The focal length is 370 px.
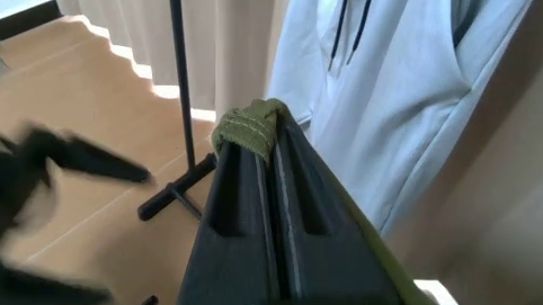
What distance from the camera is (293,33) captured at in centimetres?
59.1

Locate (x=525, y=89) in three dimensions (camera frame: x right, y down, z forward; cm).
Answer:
(34.5, -8.7, 52.6)

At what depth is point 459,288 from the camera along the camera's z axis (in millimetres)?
833

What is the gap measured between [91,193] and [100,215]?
0.090 metres

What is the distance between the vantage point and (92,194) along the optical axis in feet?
3.447

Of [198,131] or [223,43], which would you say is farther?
[198,131]

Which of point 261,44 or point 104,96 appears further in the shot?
point 104,96

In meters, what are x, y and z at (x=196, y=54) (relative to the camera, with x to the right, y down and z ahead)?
(-0.206, -0.269, 0.976)

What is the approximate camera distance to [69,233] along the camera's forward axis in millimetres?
966

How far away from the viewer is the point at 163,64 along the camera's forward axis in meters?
1.148

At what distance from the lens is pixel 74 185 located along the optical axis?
3.509ft

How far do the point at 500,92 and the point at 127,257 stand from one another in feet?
2.905

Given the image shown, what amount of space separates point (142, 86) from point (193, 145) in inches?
18.60

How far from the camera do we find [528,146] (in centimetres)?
56.2

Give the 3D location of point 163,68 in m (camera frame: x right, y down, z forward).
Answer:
(-0.356, -0.279, 1.165)

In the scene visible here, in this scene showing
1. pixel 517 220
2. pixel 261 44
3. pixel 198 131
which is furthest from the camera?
pixel 198 131

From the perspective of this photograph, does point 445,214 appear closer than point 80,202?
Yes

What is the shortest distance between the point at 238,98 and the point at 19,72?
1.044 metres

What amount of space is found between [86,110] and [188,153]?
0.503 metres

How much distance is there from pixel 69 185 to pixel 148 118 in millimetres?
345

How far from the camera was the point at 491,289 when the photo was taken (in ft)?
2.474

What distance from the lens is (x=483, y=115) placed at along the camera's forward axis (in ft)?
1.940

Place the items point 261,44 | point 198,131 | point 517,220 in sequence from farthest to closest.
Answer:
point 198,131 → point 261,44 → point 517,220
